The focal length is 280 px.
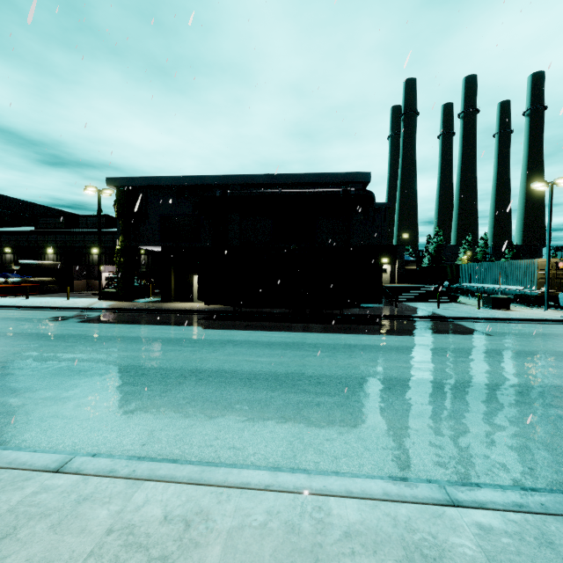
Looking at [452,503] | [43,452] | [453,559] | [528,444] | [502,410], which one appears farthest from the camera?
[502,410]

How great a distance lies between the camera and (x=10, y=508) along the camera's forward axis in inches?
124

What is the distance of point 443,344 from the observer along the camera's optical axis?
39.2 ft

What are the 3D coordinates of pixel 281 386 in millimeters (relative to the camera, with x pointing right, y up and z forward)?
(11, -2723, 7293)

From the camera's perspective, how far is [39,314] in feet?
61.3

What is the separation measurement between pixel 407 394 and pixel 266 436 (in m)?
3.83

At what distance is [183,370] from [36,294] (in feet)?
109

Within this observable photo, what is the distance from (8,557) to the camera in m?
2.62

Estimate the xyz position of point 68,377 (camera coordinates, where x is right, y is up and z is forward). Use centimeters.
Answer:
(-585, -264, 771)

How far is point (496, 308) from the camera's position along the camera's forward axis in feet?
72.3

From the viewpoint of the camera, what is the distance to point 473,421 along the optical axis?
5.65m

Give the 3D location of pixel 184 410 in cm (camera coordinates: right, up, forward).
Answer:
(-206, -274, 598)

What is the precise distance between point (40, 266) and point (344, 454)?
40.6 metres

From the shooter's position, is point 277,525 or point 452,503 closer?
point 277,525

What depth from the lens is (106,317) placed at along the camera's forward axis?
58.9ft

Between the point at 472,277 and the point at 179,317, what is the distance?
3281cm

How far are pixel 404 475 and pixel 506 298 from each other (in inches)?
937

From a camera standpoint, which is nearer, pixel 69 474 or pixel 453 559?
pixel 453 559

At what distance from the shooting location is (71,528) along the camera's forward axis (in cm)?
292

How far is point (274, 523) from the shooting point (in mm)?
3000

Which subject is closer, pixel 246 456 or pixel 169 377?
pixel 246 456

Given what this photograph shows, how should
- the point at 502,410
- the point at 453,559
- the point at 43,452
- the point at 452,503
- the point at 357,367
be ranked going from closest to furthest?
the point at 453,559, the point at 452,503, the point at 43,452, the point at 502,410, the point at 357,367

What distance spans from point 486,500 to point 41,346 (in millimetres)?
13934
